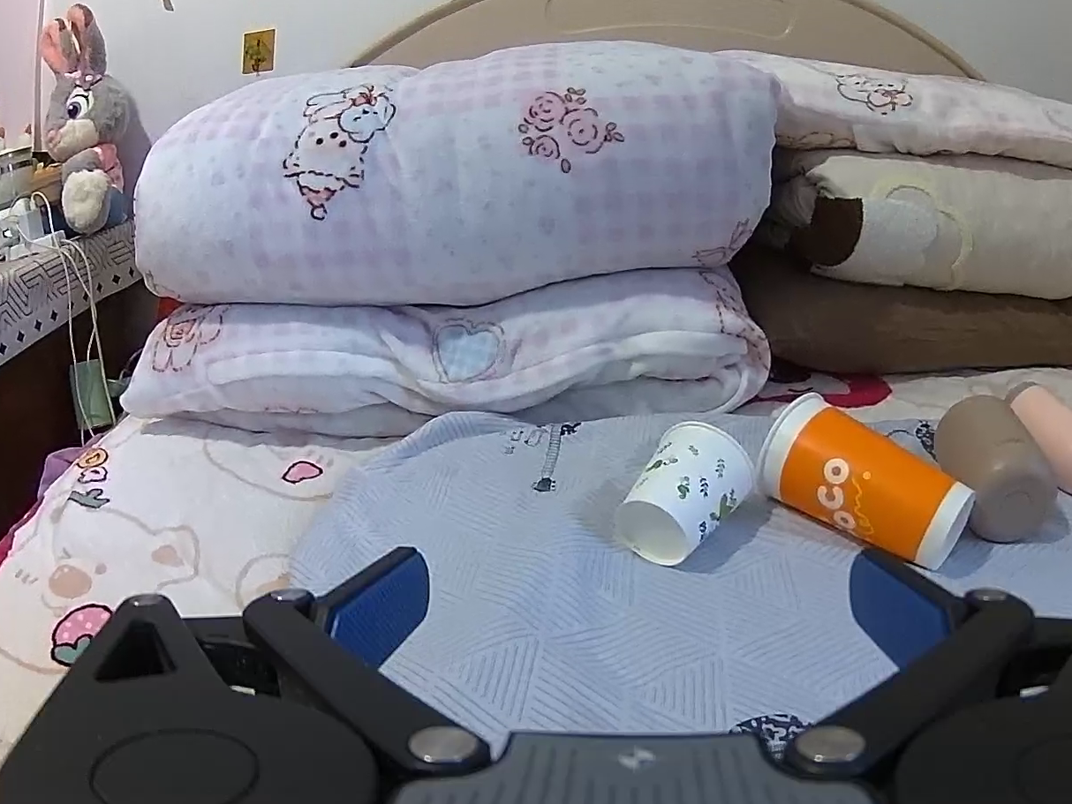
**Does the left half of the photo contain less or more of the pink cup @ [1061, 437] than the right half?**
less

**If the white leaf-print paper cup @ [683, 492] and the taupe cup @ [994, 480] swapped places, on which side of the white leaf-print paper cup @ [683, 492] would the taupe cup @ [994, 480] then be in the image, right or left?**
left

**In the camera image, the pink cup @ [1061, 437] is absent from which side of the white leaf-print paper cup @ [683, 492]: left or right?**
left

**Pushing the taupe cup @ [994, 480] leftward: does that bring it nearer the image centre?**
yes

